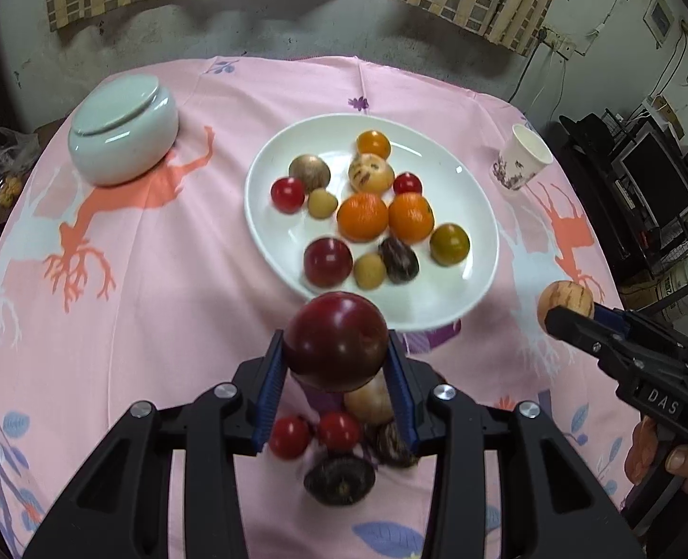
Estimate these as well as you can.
Operator: Point to the pale green lidded bowl.
Robot: (x=123, y=135)
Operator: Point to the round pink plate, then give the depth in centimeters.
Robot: Not visible
Operator: Which would the camera see as farther away: the white plate at pixel (x=470, y=188) or the surface at (x=204, y=50)?
Robot: surface at (x=204, y=50)
Operator: What is the depth value of the dark red plum at pixel (x=336, y=340)? In centimeters, please.
Robot: 9.7
Operator: For this image, is the surface at (x=347, y=185) less than 20 centimetres away from the camera?
Robot: No
